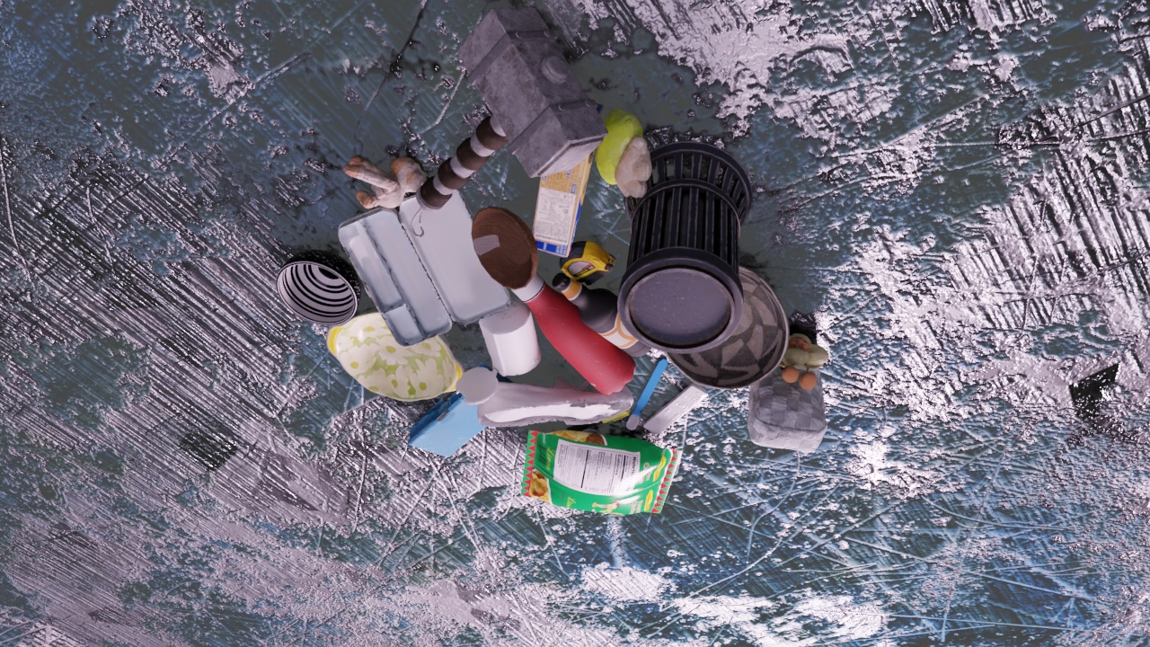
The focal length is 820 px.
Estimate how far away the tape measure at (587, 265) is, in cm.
113.9
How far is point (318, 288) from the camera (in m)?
1.18
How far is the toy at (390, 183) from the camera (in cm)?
107.4
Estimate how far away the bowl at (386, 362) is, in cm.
129.1
